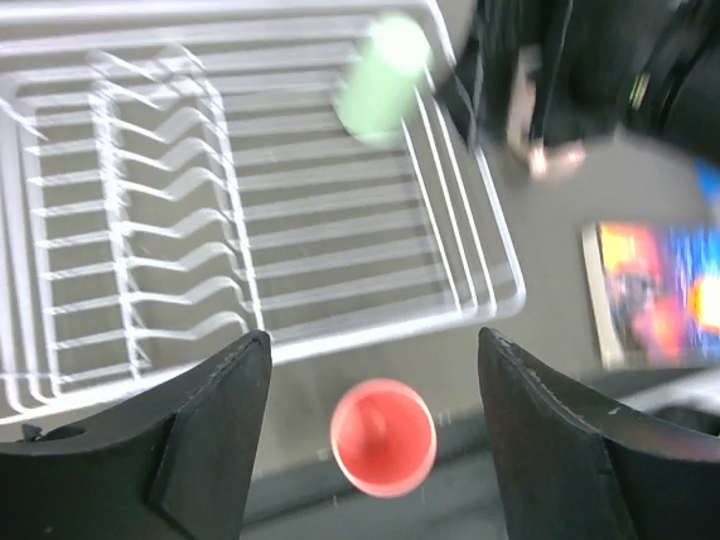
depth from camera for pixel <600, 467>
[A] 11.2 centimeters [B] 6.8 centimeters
B
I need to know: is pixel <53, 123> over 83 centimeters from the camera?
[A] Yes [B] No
B
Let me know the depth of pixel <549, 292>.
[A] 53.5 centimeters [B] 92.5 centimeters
A
